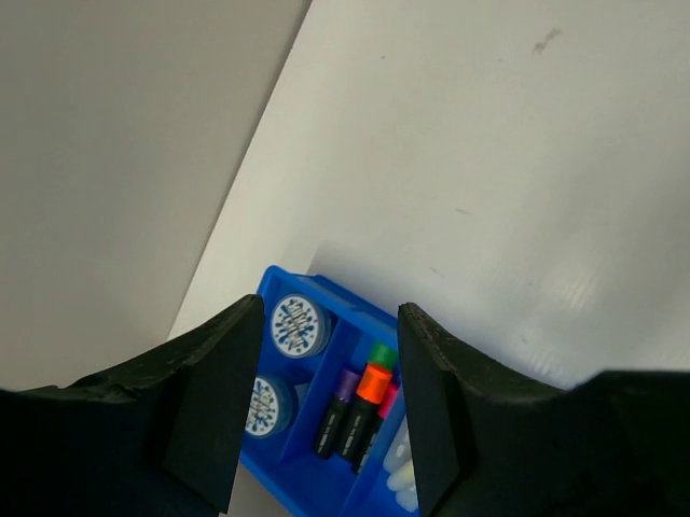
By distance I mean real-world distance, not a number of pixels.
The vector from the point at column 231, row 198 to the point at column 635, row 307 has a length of 48.8 cm.
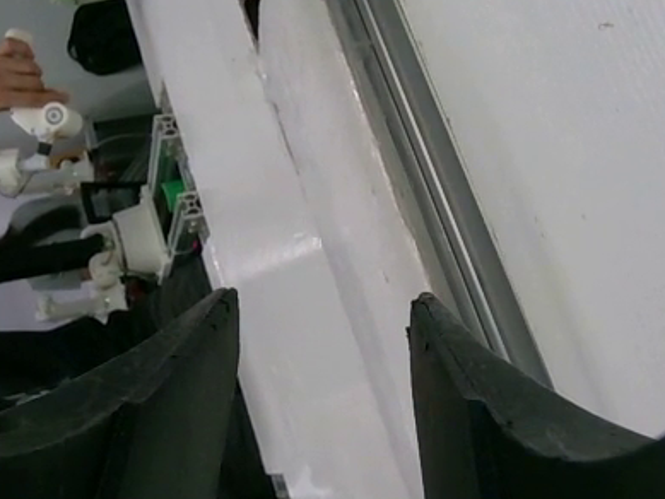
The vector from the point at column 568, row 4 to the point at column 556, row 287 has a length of 11.6 cm.
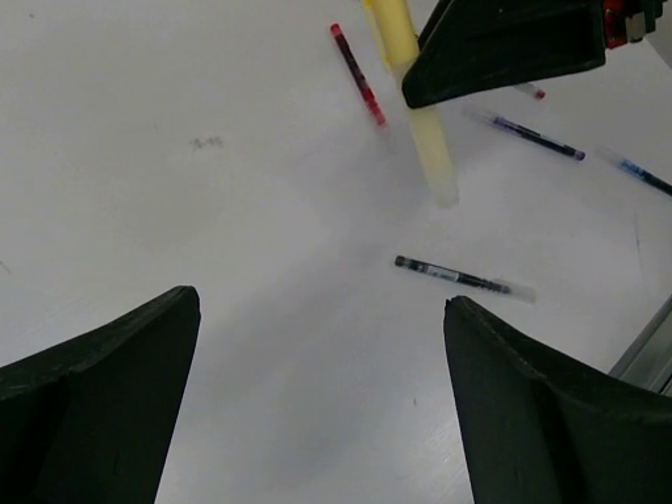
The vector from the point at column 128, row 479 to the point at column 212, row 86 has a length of 39.9 cm.
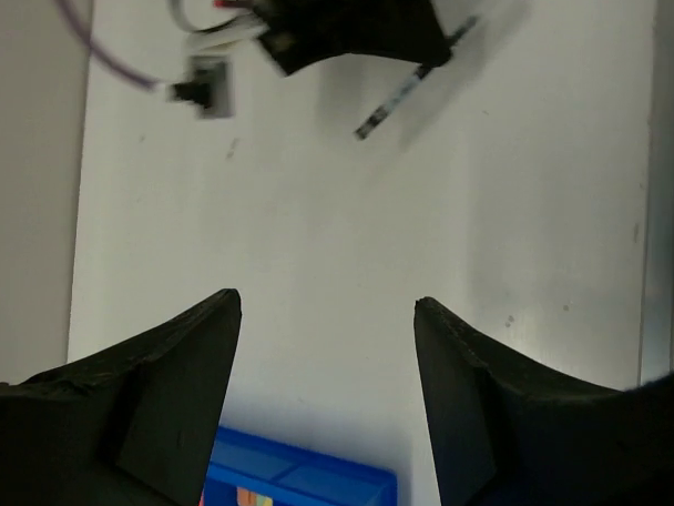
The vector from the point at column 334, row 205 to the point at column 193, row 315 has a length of 30.5 cm.
